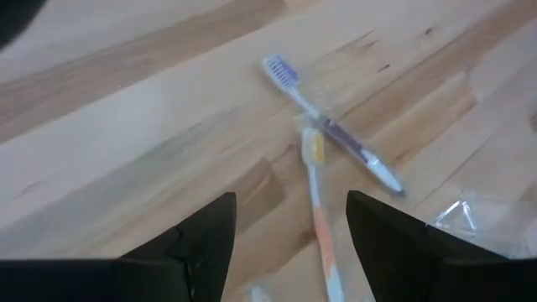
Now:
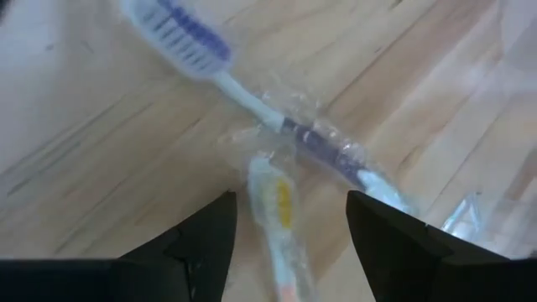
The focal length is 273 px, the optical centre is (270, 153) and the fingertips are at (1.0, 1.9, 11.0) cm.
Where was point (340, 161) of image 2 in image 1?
[351, 143]
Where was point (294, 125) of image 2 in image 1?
[325, 117]
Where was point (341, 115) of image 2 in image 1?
[352, 119]
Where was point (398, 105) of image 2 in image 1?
[398, 116]
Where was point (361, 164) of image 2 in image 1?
[363, 147]
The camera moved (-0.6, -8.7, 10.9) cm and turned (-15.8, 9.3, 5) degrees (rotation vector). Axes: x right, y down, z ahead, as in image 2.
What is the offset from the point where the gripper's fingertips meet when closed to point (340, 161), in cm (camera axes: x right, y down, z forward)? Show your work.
In image 1: (351, 143)
Lens distortion: small
With the camera's turn undone = (351, 143) rotated by (15.8, -9.3, -5) degrees = (303, 61)
Disparity in y = 61 − 161 = -100 px
Pixels from centre = 61 − 153 = -92 px
Depth = (focal length × move down − pixels from centre × move ahead) / disparity = (273 × (-8.7) − (-92) × 10.9) / (-100) = (-2375.1 − (-1002.8)) / (-100) = -1372.3 / (-100) = 13.7 cm
Right of the camera = (x − centre x) × depth / focal length = (340 − 270) × 13.7 / 273 = 3.5 cm
Down from the camera = (y − centre y) × depth / focal length = (161 − 153) × 13.7 / 273 = 0.4 cm
From the fingertips = (right, down, depth) − fingertips = (3.5, 0.4, 13.7) − (1.0, 1.9, 11.0) = (2.5, -1.5, 2.7) cm
Between the fingers? no
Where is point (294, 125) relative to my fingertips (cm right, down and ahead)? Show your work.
In image 1: (325, 117)
Lens distortion: small
With the camera's turn undone = (325, 117) rotated by (15.8, -9.3, -5) degrees = (275, 34)
Disparity in y = 34 − 125 = -91 px
Pixels from centre = 34 − 153 = -119 px
Depth = (focal length × move down − pixels from centre × move ahead) / disparity = (273 × (-8.7) − (-119) × 10.9) / (-91) = (-2375.1 − (-1297.1)) / (-91) = -1078 / (-91) = 11.8 cm
Right of the camera = (x − centre x) × depth / focal length = (294 − 270) × 11.8 / 273 = 1.0 cm
Down from the camera = (y − centre y) × depth / focal length = (125 − 153) × 11.8 / 273 = -1.2 cm
From the fingertips = (right, down, depth) − fingertips = (1.0, -1.2, 11.8) − (1.0, 1.9, 11.0) = (0.0, -3.1, 0.8) cm
Between the fingers? no
